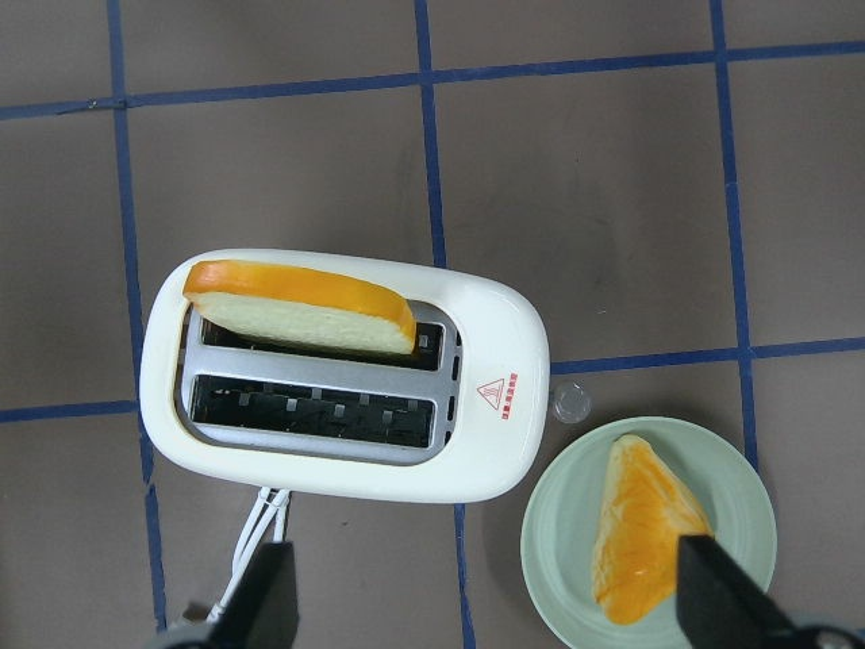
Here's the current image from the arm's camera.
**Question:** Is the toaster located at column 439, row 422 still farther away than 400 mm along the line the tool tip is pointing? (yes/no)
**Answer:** No.

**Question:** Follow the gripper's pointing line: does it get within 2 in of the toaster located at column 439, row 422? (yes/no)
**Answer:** Yes.

